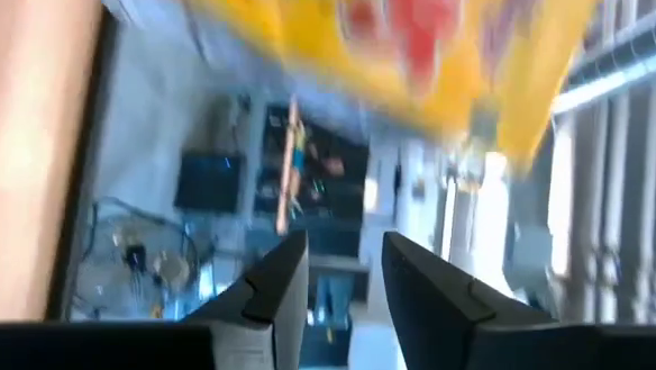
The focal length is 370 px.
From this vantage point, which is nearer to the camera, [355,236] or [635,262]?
[635,262]

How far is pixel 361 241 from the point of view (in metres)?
3.559

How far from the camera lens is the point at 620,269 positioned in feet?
8.140

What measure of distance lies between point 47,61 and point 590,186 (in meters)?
3.159

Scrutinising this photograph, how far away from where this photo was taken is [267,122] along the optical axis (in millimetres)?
3109

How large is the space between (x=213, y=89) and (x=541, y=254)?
3.047 metres

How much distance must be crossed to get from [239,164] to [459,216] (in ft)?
6.786

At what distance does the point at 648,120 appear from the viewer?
2353 mm

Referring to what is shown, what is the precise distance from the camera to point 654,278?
2331 millimetres

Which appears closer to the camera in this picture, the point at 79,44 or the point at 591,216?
the point at 79,44

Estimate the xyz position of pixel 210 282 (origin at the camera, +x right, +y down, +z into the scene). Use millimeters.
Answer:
(-1115, 928, 3419)

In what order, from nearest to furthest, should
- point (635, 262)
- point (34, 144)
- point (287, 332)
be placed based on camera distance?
point (287, 332)
point (34, 144)
point (635, 262)

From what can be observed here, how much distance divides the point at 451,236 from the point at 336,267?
1.117 metres

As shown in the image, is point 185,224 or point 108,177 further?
point 185,224

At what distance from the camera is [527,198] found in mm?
2961

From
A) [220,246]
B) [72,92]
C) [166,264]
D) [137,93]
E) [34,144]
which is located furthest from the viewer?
[220,246]

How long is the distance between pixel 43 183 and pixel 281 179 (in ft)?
8.870

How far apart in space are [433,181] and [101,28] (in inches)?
136.79

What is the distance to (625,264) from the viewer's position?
8.054ft

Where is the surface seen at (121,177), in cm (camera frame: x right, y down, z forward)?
(-115.4, -4.4, 199.3)

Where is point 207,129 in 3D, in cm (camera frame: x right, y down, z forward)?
(-109.1, -49.7, 325.6)

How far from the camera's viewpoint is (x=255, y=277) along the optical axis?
74 millimetres

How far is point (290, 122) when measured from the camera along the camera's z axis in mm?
3123
